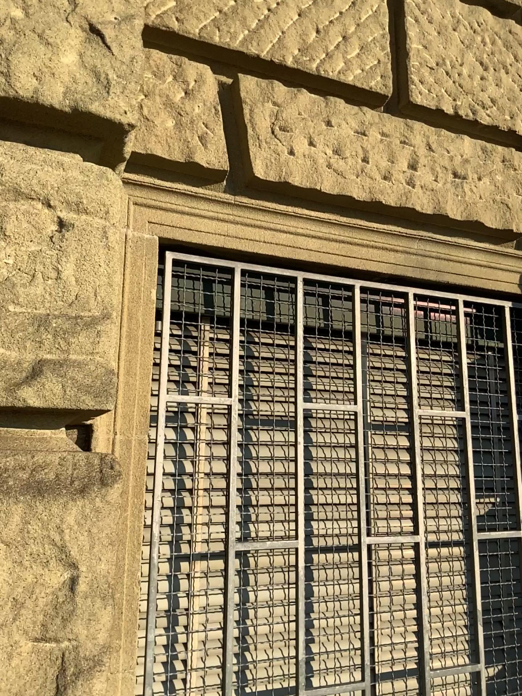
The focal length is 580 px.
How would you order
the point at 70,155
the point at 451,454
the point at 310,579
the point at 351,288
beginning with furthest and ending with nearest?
1. the point at 451,454
2. the point at 351,288
3. the point at 310,579
4. the point at 70,155

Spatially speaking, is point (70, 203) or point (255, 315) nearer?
point (70, 203)

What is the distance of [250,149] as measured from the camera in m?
1.54

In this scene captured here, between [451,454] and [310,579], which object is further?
[451,454]

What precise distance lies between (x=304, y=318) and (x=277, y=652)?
921 mm

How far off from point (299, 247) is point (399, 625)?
116 cm

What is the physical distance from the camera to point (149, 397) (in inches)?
57.3

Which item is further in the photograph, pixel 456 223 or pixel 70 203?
pixel 456 223

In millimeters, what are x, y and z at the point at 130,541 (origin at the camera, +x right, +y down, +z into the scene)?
(-294, 456, 1310)

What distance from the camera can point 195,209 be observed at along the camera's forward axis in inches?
59.6

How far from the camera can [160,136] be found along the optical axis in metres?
1.13

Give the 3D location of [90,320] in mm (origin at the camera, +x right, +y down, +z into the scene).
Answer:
(-278, -32, 939)

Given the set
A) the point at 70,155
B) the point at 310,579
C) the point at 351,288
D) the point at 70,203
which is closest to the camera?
the point at 70,203

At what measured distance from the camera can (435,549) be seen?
5.95 ft

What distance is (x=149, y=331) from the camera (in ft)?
4.72

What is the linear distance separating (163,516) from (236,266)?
0.70 meters

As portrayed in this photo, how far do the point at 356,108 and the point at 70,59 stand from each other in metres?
0.95

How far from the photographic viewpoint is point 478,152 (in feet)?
6.14

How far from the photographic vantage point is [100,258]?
98 cm

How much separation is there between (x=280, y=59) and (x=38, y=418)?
4.00 ft

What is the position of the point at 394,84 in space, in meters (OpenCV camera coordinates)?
(0.43, -0.81, 1.83)

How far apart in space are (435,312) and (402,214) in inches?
14.0

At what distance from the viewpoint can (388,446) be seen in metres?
1.81
